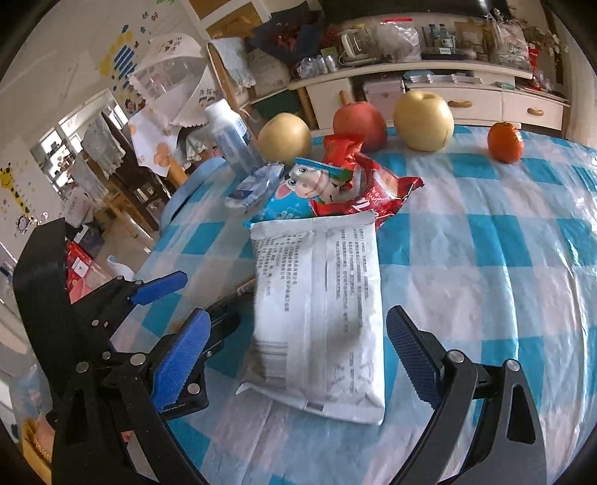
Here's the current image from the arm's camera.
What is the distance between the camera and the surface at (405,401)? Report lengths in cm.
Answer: 10.2
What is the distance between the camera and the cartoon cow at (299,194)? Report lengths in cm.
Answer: 22.5
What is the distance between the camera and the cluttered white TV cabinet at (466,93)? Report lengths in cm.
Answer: 74.8
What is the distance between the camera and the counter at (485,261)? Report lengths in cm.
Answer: 13.4
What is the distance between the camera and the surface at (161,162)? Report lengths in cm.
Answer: 110.6
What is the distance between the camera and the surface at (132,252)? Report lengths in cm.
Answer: 154.9
